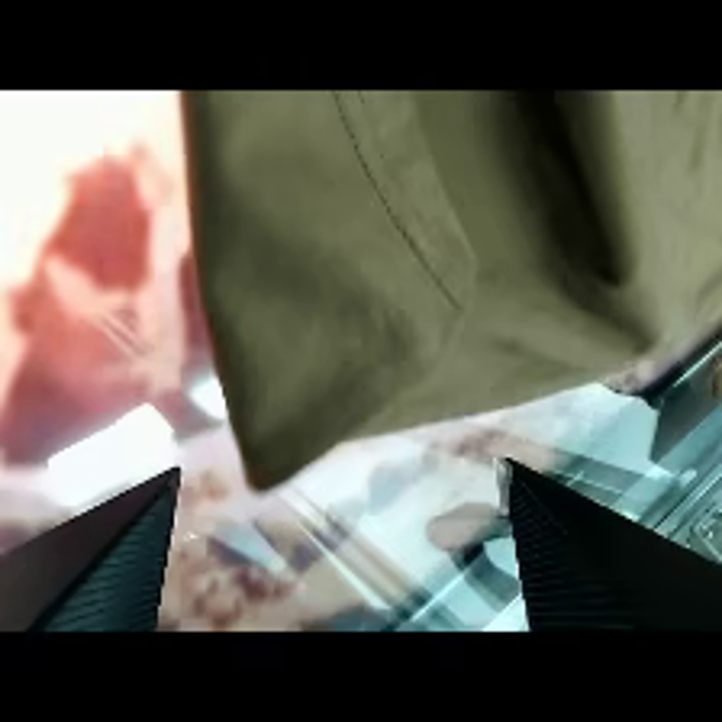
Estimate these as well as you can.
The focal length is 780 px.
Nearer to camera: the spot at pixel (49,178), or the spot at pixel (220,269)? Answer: From the camera's viewpoint, the closer of the spot at pixel (49,178) and the spot at pixel (220,269) is the spot at pixel (49,178).
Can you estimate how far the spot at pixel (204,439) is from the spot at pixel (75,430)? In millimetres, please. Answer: The distance from the spot at pixel (75,430) to the spot at pixel (204,439) is 36 mm.
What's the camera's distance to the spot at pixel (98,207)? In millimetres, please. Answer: The spot at pixel (98,207) is at a depth of 143 mm.
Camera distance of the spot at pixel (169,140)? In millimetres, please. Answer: The spot at pixel (169,140) appears at a camera distance of 146 mm.
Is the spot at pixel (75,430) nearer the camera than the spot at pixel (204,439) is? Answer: yep
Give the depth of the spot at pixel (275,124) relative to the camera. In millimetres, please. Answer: The estimated depth of the spot at pixel (275,124) from the camera is 161 mm.
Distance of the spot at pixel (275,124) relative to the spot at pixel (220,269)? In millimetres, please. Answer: The distance from the spot at pixel (220,269) to the spot at pixel (275,124) is 33 mm.
